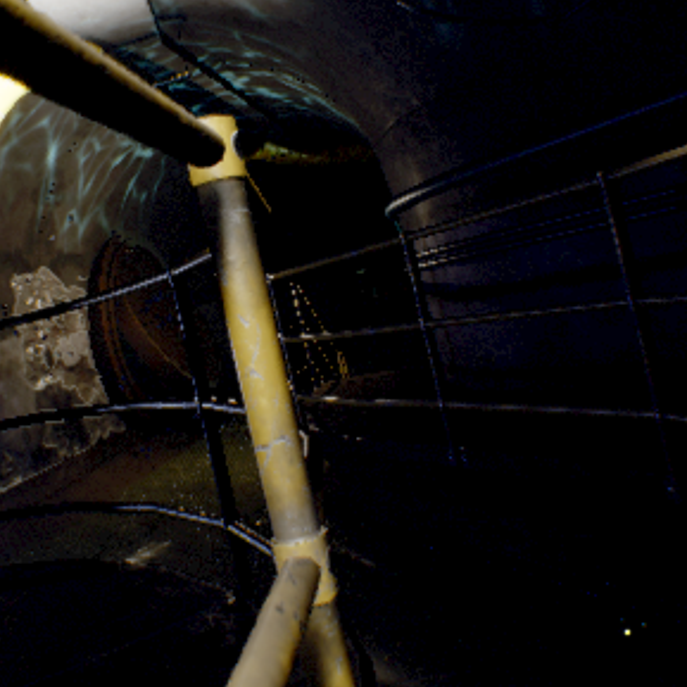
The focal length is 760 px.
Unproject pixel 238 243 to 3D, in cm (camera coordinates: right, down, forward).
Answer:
(-13, -12, 87)

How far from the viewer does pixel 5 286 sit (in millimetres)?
8234

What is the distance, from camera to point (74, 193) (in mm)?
9385

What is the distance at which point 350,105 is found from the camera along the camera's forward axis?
686 centimetres

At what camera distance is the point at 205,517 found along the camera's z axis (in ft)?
9.76

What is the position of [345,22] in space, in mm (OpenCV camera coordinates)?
(1, -2491, 5703)

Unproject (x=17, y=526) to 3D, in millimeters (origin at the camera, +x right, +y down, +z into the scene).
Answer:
(-3306, 1816, 7516)

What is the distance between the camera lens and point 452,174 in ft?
18.4

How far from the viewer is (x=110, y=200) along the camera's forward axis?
409 inches

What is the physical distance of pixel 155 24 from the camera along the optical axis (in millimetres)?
6614

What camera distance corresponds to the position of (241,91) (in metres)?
9.80

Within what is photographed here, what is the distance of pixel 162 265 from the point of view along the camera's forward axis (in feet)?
40.0
